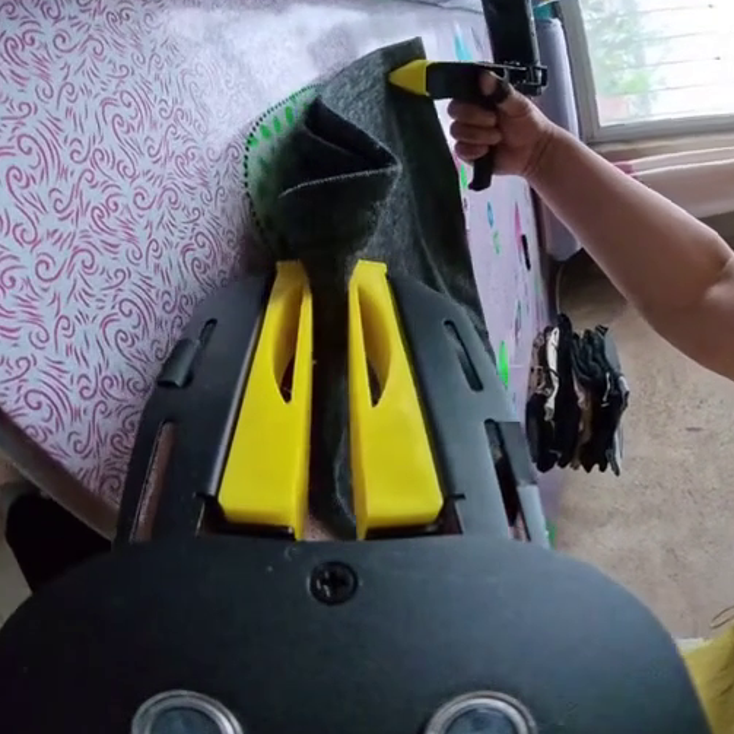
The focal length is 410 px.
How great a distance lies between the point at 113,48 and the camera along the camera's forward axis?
0.317 ft

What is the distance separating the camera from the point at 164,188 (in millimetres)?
130

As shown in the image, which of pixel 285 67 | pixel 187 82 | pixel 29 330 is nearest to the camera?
pixel 29 330

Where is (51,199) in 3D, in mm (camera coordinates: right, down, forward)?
(-95, -45, 94)

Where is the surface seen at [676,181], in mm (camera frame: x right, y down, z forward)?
(1482, -779, 1487)

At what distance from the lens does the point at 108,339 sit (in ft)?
0.39

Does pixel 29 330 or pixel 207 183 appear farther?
pixel 207 183

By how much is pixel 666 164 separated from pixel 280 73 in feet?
6.96

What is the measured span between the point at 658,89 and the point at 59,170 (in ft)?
8.48

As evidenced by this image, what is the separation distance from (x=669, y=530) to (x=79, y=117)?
5.380 ft

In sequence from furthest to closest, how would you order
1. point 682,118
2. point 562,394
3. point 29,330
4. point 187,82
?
point 682,118, point 562,394, point 187,82, point 29,330

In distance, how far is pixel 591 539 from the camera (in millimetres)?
1234

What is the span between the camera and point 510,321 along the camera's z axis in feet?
2.76

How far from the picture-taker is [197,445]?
74 mm

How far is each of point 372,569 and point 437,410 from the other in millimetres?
37

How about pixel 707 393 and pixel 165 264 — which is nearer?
pixel 165 264

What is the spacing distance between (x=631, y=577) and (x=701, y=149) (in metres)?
1.92

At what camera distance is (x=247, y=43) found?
0.15m

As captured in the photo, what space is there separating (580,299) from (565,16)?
1.42 m

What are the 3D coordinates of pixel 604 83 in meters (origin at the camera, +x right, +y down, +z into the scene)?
(1.301, -1.409, 1.613)

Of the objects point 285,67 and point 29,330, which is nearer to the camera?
point 29,330

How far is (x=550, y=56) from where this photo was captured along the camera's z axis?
1.12 meters

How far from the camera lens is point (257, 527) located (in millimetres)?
69
